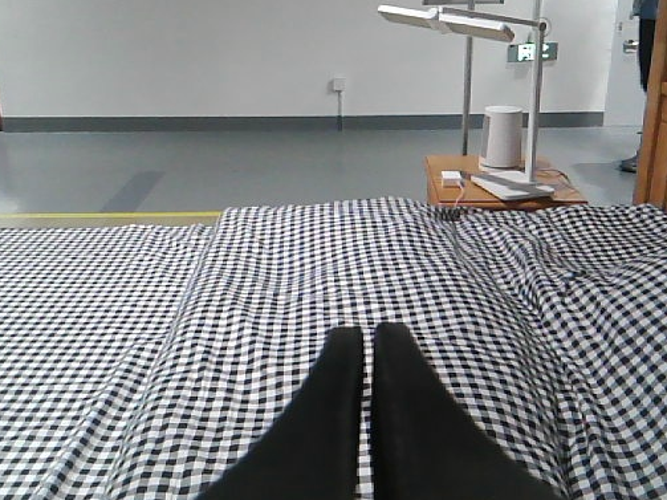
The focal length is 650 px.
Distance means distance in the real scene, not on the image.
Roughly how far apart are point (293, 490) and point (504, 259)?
1.23 meters

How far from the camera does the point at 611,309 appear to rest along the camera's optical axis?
3.025 feet

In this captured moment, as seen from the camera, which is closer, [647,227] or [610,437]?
[610,437]

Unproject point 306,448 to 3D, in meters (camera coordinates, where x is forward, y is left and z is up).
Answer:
(0.078, 0.003, -0.023)

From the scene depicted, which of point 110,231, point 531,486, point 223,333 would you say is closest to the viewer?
point 531,486

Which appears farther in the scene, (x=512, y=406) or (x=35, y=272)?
(x=35, y=272)

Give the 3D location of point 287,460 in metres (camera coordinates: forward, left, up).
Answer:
(0.075, 0.005, -0.023)

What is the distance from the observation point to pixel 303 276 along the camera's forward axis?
3.752 feet

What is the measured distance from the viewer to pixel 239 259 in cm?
124.4

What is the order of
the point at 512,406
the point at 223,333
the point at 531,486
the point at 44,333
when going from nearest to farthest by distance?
the point at 531,486
the point at 512,406
the point at 223,333
the point at 44,333

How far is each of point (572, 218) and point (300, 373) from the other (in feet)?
2.82

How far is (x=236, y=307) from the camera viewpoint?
1036 millimetres

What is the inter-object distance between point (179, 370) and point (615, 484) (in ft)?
1.77

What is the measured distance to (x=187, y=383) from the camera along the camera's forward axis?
2.774 ft

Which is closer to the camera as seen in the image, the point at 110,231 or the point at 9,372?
the point at 9,372

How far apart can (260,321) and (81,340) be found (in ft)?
1.04

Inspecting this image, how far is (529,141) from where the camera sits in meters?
1.72

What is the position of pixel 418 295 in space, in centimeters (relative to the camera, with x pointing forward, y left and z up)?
(101.6, -13.2, -7.0)

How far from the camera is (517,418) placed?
74.0cm

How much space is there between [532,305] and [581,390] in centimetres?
21.7

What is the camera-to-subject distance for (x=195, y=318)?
1.01 metres

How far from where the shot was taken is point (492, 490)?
0.226 feet

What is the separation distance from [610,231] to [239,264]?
2.546 ft
